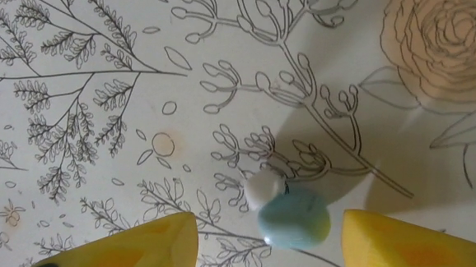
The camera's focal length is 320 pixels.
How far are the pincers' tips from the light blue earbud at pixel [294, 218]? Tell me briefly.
That's about 0.7cm.
